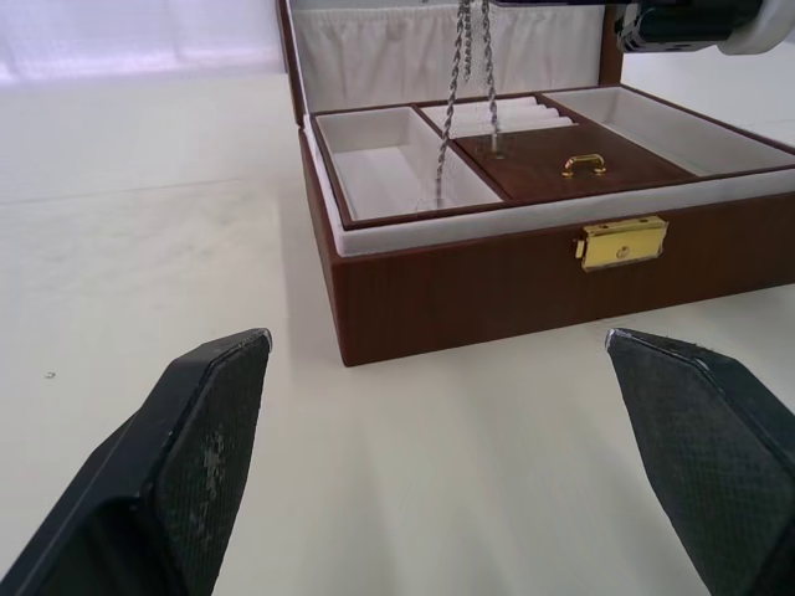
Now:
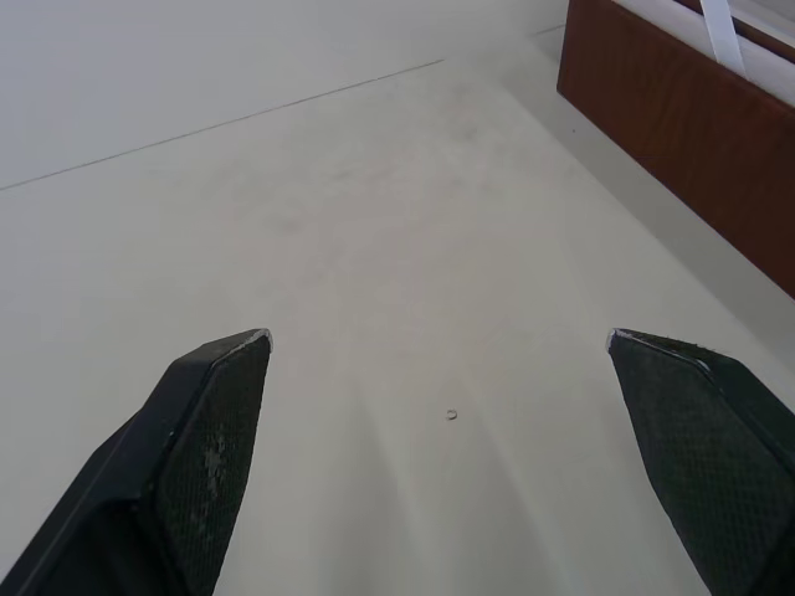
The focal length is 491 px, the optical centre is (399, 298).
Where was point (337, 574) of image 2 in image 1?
out of view
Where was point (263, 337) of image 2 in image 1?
on the gripper
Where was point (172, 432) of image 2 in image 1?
on the gripper
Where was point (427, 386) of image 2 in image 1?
[53, 355]
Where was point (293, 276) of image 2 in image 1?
[36, 284]
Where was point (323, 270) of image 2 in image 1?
[58, 283]
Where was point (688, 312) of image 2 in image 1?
hidden
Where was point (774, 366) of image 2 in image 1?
[288, 375]
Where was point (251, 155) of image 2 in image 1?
[81, 214]
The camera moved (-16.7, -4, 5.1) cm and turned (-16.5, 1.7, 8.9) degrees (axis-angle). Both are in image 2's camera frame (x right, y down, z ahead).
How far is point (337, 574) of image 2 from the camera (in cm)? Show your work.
In image 1: out of view, so can't triangulate
Depth ≈ 12.7 cm
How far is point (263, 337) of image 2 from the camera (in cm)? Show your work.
In image 1: it moves with the camera, so can't triangulate
Depth ≈ 9.4 cm
